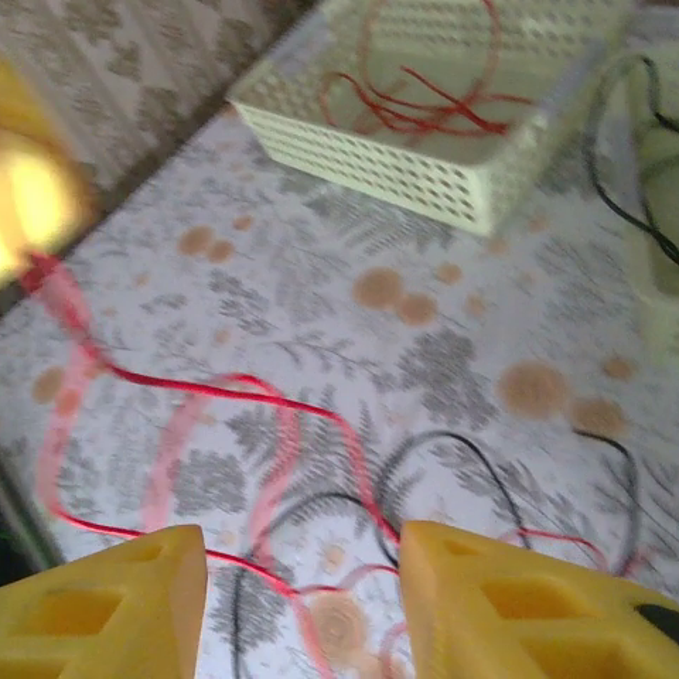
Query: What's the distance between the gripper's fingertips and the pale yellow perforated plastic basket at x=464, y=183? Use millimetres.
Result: The pale yellow perforated plastic basket at x=464, y=183 is 354 millimetres away.
